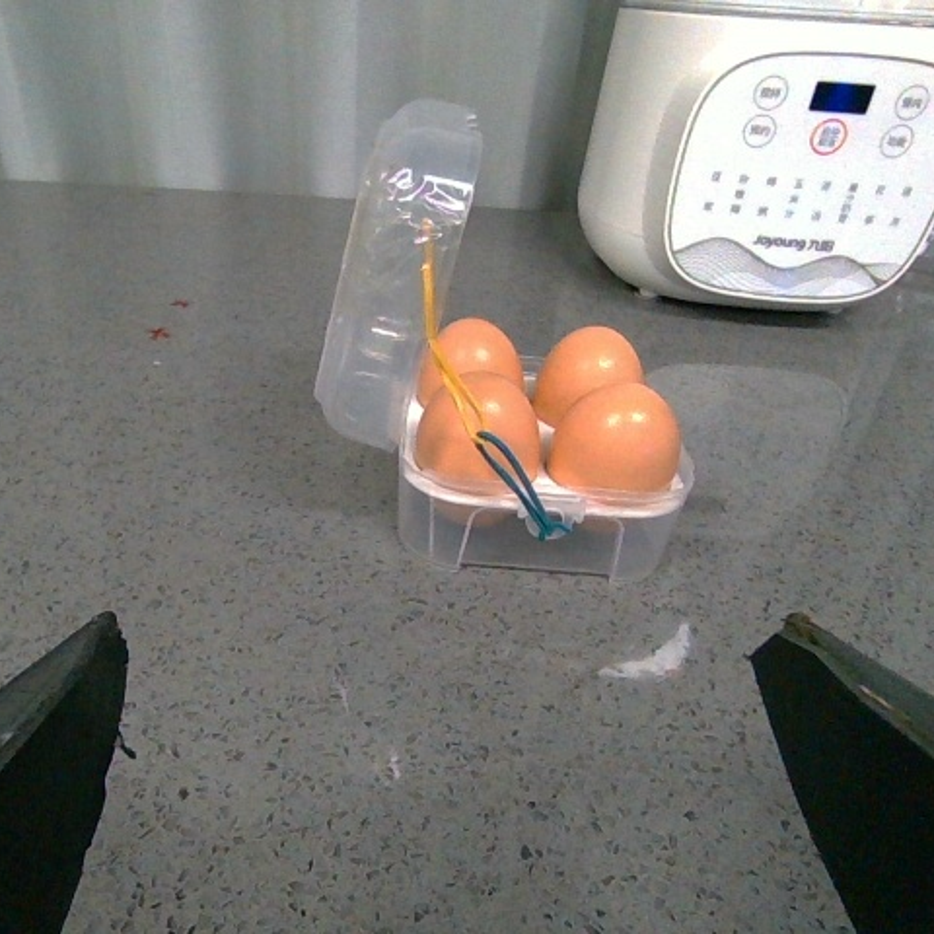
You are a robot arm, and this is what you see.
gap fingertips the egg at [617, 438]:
0.162 metres.
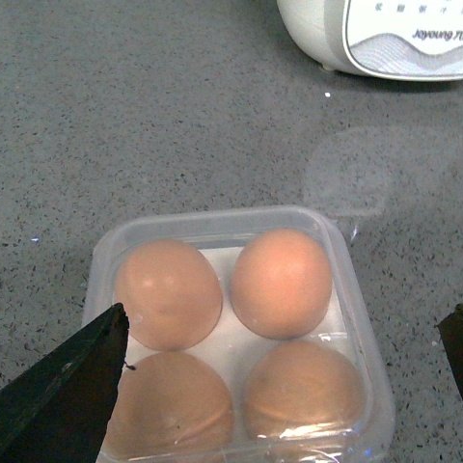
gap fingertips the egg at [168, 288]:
0.049 metres.
